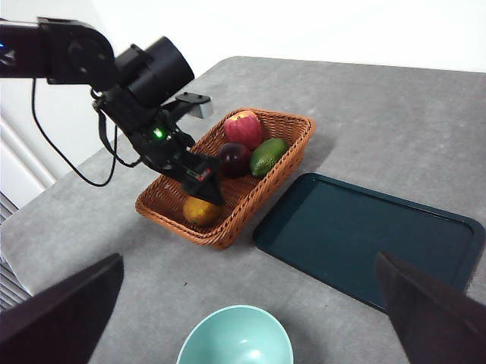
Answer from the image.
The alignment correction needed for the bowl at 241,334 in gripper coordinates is 0.9cm left and 23.3cm down.
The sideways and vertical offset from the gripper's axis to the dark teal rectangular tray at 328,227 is 11.2cm right and 16.5cm down.
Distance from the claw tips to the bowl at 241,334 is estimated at 30.6cm.
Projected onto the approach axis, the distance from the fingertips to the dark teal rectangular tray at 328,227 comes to 32.3cm.
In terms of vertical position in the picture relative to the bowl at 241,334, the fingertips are further up.
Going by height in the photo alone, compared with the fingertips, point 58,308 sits lower.
